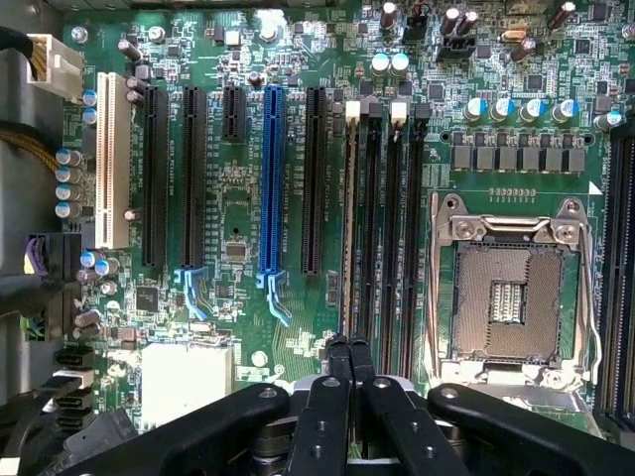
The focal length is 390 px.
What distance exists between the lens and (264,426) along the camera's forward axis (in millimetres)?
96

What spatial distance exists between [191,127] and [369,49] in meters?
0.095

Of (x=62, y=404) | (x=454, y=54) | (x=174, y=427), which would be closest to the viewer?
(x=174, y=427)

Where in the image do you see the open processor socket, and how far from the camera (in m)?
(511, 288), 0.187 m

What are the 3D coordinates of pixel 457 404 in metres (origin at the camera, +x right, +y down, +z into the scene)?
(0.036, 0.041, 0.099)

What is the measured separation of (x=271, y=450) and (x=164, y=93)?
0.173m

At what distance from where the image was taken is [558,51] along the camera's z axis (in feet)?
0.596

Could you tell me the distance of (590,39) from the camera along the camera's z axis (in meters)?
0.181

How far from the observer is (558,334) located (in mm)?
185

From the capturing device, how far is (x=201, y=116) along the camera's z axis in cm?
19.4

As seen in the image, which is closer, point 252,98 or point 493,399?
point 493,399

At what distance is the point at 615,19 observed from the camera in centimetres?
18.0

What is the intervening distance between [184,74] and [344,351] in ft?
0.517

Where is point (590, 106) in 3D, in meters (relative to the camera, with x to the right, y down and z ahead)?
(0.129, -0.064, 0.181)

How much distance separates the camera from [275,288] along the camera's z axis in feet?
0.610

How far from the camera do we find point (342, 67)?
0.191 meters

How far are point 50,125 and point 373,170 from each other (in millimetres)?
169
